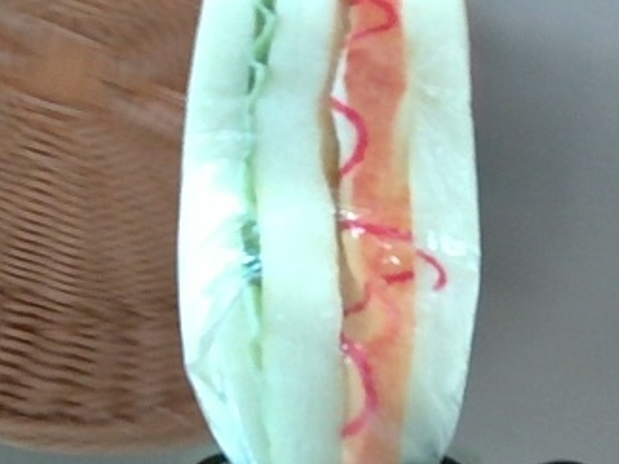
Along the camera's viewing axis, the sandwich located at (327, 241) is 112 mm out.
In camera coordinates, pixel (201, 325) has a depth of 116 mm.
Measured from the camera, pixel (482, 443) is 347 mm away.
